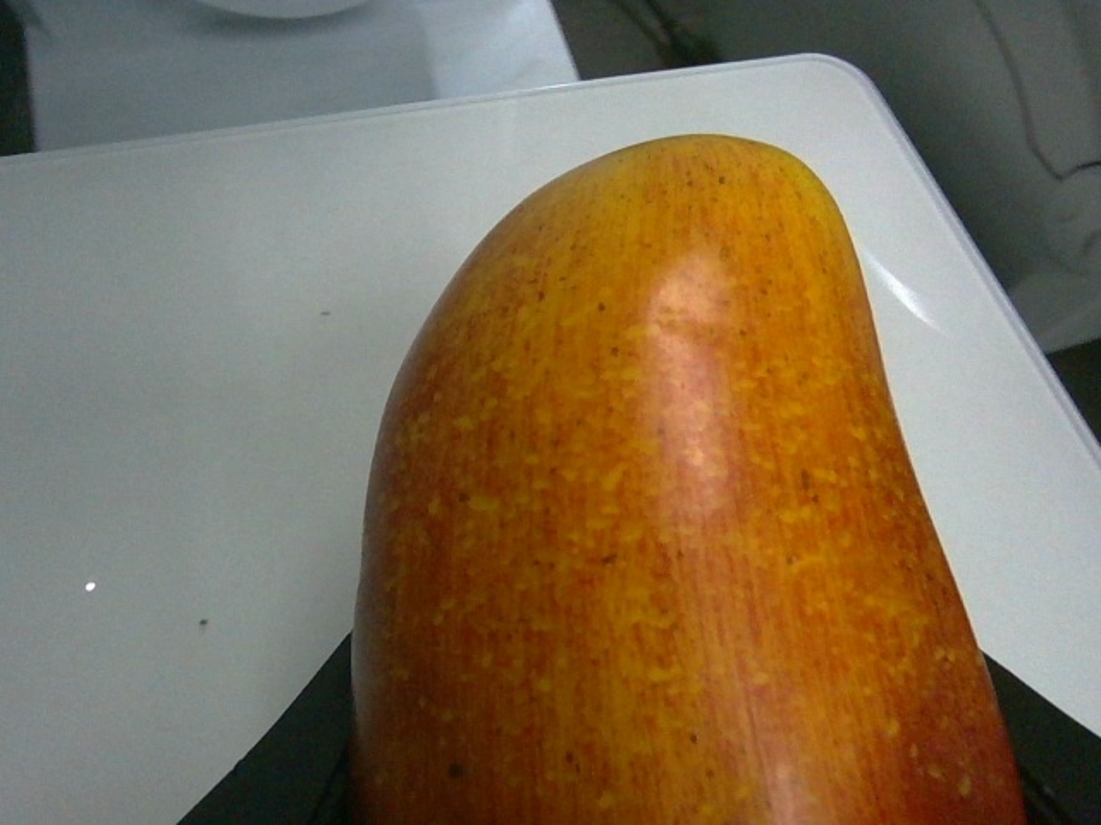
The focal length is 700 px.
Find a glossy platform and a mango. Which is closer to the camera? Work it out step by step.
Glossy platform: pixel (209, 344), depth ≈ 17.3 cm
Mango: pixel (688, 518), depth ≈ 5.5 cm
Compare the depths: 5.5 < 17.3
Answer: mango
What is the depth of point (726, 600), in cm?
5.4
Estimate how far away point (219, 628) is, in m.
0.15
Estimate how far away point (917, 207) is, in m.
0.21
